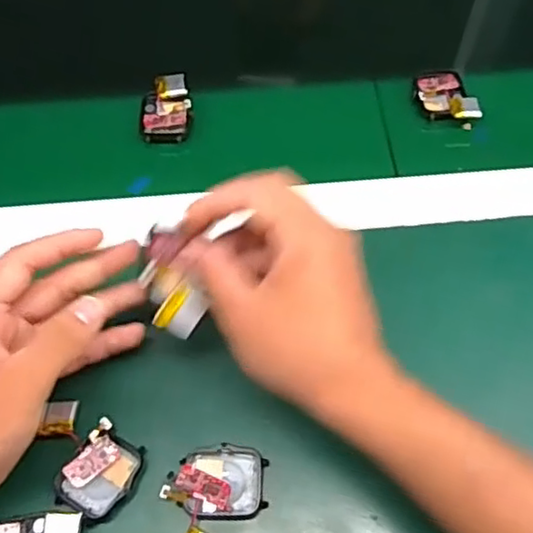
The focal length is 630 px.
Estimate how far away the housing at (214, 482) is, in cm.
35.0
